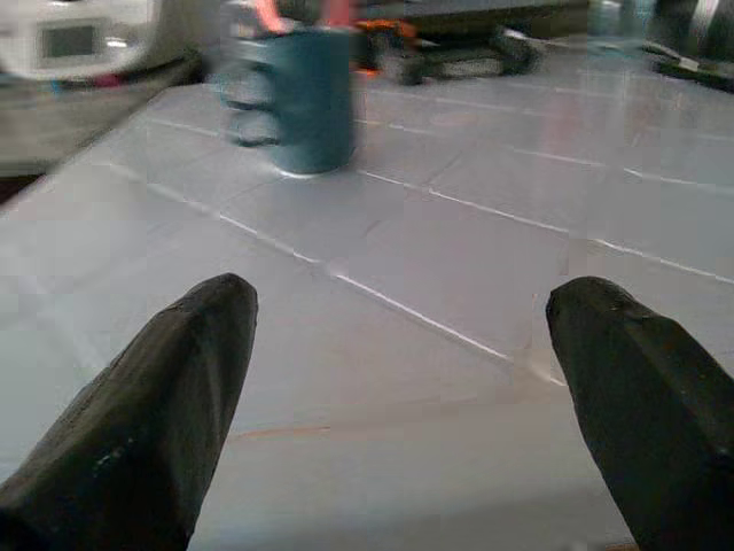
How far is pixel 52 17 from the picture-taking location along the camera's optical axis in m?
0.773

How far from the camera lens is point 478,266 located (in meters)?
0.211

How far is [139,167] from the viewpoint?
0.384 meters

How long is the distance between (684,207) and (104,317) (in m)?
0.292

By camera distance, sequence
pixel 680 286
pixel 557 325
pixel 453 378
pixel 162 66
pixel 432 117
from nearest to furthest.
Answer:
pixel 557 325 → pixel 453 378 → pixel 680 286 → pixel 432 117 → pixel 162 66

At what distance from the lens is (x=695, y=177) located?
0.902 feet

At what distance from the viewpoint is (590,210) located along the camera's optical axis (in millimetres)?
249

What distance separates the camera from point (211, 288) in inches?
3.53

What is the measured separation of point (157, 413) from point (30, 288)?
0.215m

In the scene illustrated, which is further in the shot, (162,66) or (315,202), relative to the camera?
(162,66)

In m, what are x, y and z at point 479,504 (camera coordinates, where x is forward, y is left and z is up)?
(0.115, -0.029, -0.059)

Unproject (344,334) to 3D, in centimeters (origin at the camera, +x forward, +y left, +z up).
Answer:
(17.9, 0.7, -2.5)

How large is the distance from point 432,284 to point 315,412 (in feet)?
0.270

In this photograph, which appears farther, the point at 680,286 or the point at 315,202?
the point at 315,202

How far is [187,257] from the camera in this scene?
0.789 ft

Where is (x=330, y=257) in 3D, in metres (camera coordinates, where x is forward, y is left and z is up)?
(0.229, 0.016, 0.006)

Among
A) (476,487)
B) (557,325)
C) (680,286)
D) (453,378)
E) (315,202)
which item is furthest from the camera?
(315,202)

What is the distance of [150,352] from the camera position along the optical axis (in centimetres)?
6.7

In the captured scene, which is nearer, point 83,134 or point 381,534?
point 381,534

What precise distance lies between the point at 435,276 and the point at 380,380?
0.067 m

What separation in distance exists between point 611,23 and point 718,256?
0.578 metres

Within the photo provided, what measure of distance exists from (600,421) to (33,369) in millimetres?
191

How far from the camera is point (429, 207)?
0.268 meters
